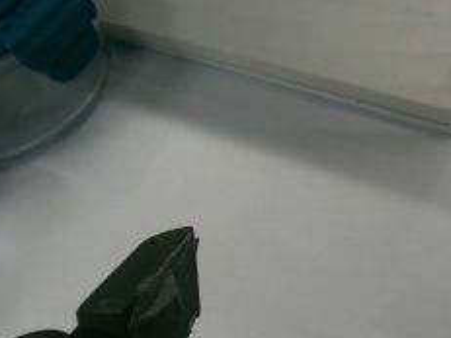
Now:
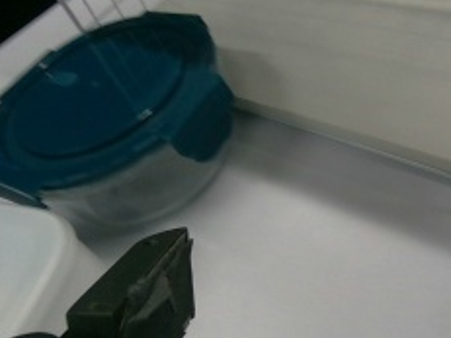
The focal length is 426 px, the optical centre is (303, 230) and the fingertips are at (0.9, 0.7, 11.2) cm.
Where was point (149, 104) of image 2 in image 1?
out of view
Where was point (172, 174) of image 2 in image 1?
[35, 103]
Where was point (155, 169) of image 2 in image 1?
[4, 88]
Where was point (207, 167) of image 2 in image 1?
[75, 94]
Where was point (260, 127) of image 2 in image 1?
[144, 59]
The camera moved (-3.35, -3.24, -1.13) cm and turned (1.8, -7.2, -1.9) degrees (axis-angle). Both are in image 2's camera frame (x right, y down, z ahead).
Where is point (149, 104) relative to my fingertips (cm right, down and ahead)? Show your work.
In image 1: out of view, so can't triangulate
Depth: about 22.8 cm
Right of the camera = (x - centre x) * depth / focal length = (149 - 303) * 22.8 / 426 = -8.2 cm
Down from the camera = (y - centre y) * depth / focal length = (104 - 230) * 22.8 / 426 = -6.7 cm
Offset = (right, down, depth) - fingertips = (-8.2, -6.7, 22.8) - (0.9, 0.7, 11.2) = (-9.1, -7.4, 11.6) cm
If I closed now, would that point be between the fingertips? no
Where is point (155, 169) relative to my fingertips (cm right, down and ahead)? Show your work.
In image 1: (4, 88)
Lens distortion: small
Without the rotation = (4, 88) rotated by (-1.8, 7.2, 1.9) degrees = (84, 104)
Shift in x = 84 - 155 = -71 px
Pixels from centre = 84 - 303 = -219 px
Depth = (focal length * move right - pixels from centre * move ahead) / shift = (426 * (-3.35) - (-219) * (-1.13)) / (-71) = (-1427.1 - 247.47) / (-71) = -1674.57 / (-71) = 23.6 cm
Right of the camera = (x - centre x) * depth / focal length = (155 - 303) * 23.6 / 426 = -8.2 cm
Down from the camera = (y - centre y) * depth / focal length = (169 - 230) * 23.6 / 426 = -3.4 cm
Offset = (right, down, depth) - fingertips = (-8.2, -3.4, 23.6) - (0.9, 0.7, 11.2) = (-9.1, -4.1, 12.4) cm
If I closed now, would that point be between the fingertips? no
